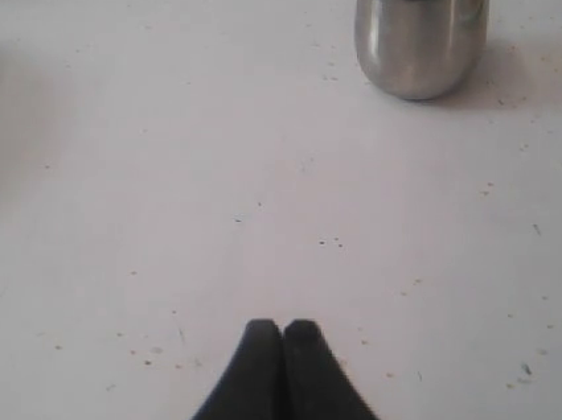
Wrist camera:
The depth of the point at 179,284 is 29.1 cm.
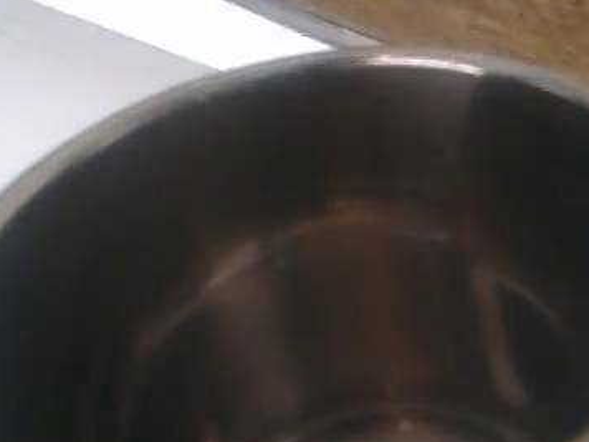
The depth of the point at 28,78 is 47.8 cm.
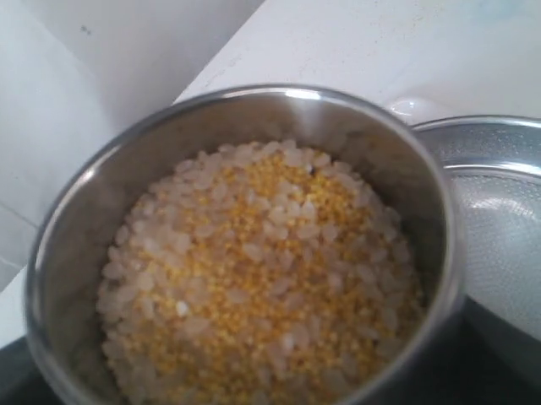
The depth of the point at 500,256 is 25.3 cm.
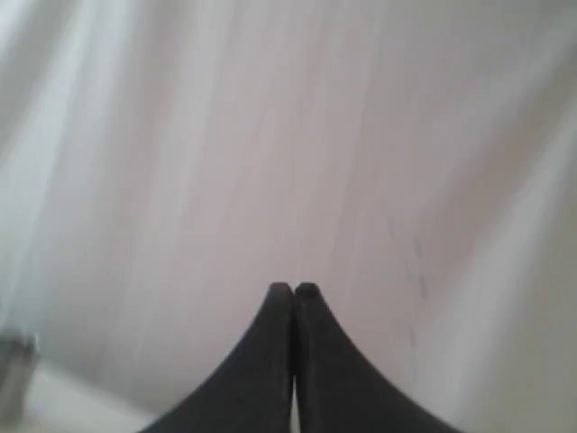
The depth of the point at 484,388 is 56.5 cm.
